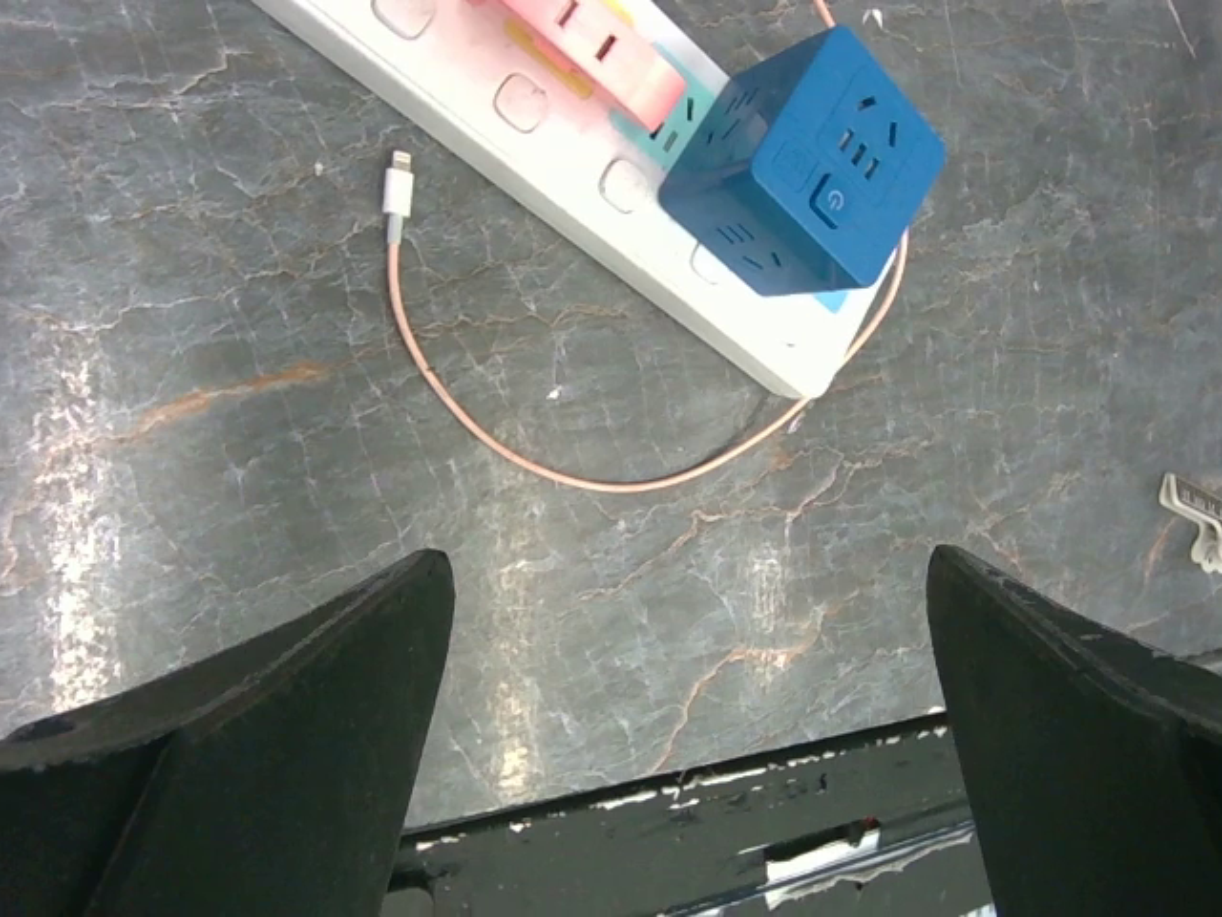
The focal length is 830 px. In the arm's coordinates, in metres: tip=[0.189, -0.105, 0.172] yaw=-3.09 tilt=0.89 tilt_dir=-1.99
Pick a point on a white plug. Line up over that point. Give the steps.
White plug: pixel (400, 176)
Where the gripper would land: (461, 469)
Gap right in the picture ≈ -0.018 m
Gap up in the picture ≈ 0.098 m
Picture right, in the arm's axes = (cos(yaw), sin(yaw)) = (cos(-3.09), sin(-3.09)) = (-0.999, -0.052)
Picture up, in the arm's axes = (-sin(yaw), cos(yaw)) = (0.052, -0.999)
Move = gap right · picture right + gap up · picture up = -0.018 · (-0.999, -0.052) + 0.098 · (0.052, -0.999) = (0.023, -0.097) m
New position = tip + move = (0.189, -0.105) + (0.023, -0.097) = (0.212, -0.202) m
Length of the move = √(0.023² + (-0.097)²) = 0.100 m
Already lined up (within 0.02 m)? 0.100 ≥ 0.02, so no
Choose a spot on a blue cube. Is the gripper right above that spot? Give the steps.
Blue cube: pixel (810, 163)
Where the gripper would land: (461, 469)
Gap right in the picture ≈ 0.085 m
Gap up in the picture ≈ 0.095 m
Picture right, in the arm's axes = (cos(yaw), sin(yaw)) = (cos(-3.09), sin(-3.09)) = (-0.999, -0.052)
Picture up, in the arm's axes = (-sin(yaw), cos(yaw)) = (0.052, -0.999)
Move = gap right · picture right + gap up · picture up = 0.085 · (-0.999, -0.052) + 0.095 · (0.052, -0.999) = (-0.080, -0.099) m
New position = tip + move = (0.189, -0.105) + (-0.080, -0.099) = (0.109, -0.204) m
Length of the move = √((-0.080)² + (-0.099)²) = 0.127 m
Lined up (within 0.02 m)? 0.127 ≥ 0.02, so no
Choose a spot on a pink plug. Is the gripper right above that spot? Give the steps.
Pink plug: pixel (608, 56)
Where the gripper would land: (461, 469)
Gap right in the picture ≈ 0.022 m
Gap up in the picture ≈ 0.117 m
Picture right, in the arm's axes = (cos(yaw), sin(yaw)) = (cos(-3.09), sin(-3.09)) = (-0.999, -0.052)
Picture up, in the arm's axes = (-sin(yaw), cos(yaw)) = (0.052, -0.999)
Move = gap right · picture right + gap up · picture up = 0.022 · (-0.999, -0.052) + 0.117 · (0.052, -0.999) = (-0.016, -0.118) m
New position = tip + move = (0.189, -0.105) + (-0.016, -0.118) = (0.173, -0.223) m
Length of the move = √((-0.016)² + (-0.118)²) = 0.119 m
Lined up (within 0.02 m)? 0.119 ≥ 0.02, so no
